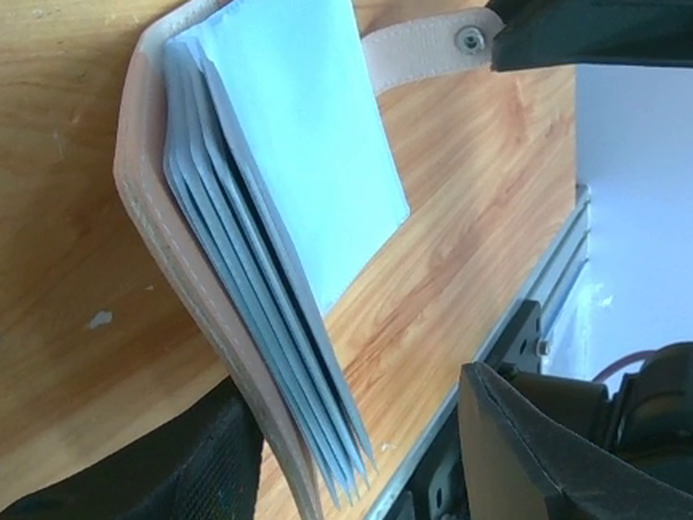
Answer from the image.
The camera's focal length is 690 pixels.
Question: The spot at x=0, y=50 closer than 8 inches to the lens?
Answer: yes

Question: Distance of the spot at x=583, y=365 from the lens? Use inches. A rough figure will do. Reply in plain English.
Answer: Depth: 27 inches.

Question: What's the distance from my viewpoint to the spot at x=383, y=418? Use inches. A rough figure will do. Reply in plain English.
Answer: The camera is 11 inches from the spot at x=383, y=418.

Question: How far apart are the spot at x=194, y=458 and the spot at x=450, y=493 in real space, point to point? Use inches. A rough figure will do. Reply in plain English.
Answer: Around 11 inches, point to point.

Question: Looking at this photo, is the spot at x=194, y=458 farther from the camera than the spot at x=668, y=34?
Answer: no

